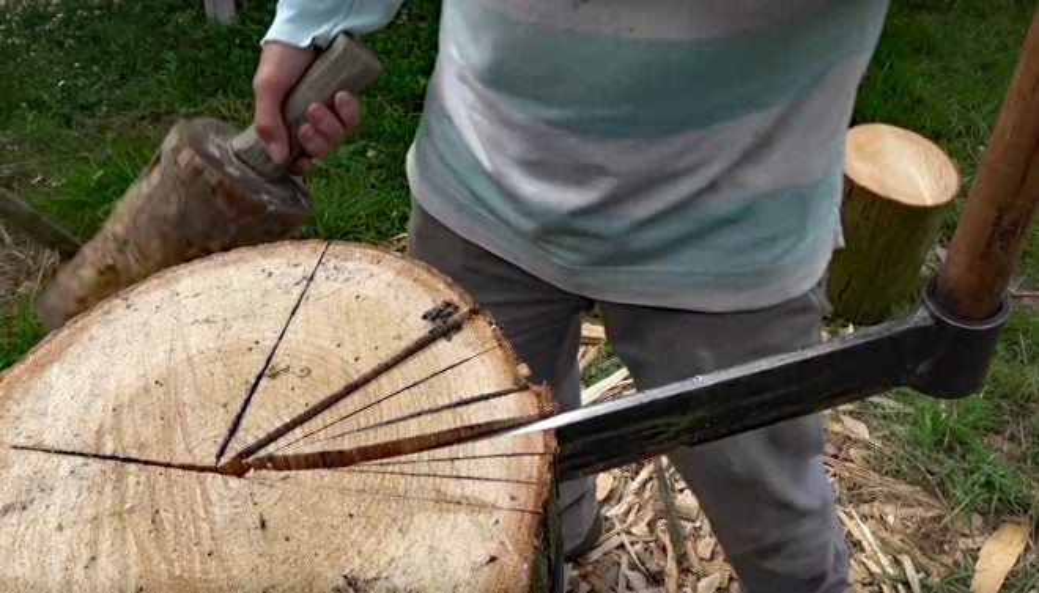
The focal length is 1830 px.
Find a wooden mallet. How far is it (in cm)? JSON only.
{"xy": [203, 194], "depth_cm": 172.5}
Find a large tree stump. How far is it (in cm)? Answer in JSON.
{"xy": [887, 219], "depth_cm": 255.2}
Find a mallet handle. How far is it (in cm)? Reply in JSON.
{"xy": [309, 92], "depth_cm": 171.8}
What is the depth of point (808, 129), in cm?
163.0
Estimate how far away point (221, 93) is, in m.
3.167
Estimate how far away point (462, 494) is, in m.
1.423
